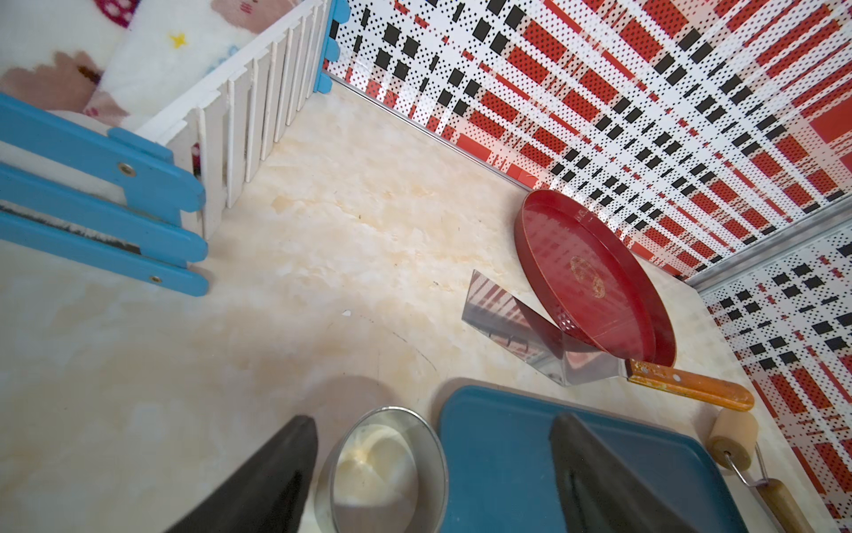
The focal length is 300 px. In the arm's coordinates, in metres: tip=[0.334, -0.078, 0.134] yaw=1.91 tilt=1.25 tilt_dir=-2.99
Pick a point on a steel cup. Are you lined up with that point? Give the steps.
Steel cup: pixel (383, 471)
Spot straight below the gripper: (330, 485)
Gap right in the picture ≈ 0.031 m
Gap up in the picture ≈ 0.008 m
Picture right, in the arm's axes = (cos(yaw), sin(yaw)) = (cos(1.91), sin(1.91)) = (-0.333, 0.943)
Picture up, in the arm's axes = (-sin(yaw), cos(yaw)) = (-0.943, -0.333)
Move = gap right × picture right + gap up × picture up = 0.031 × (-0.333, 0.943) + 0.008 × (-0.943, -0.333) = (-0.018, 0.027) m
New position = tip + move = (0.334, -0.078) + (-0.018, 0.027) = (0.316, -0.051) m
Length of the move = √((-0.018)² + 0.027²) = 0.032 m
Lined up (within 0.02 m)? 0.032 ≥ 0.02, so no
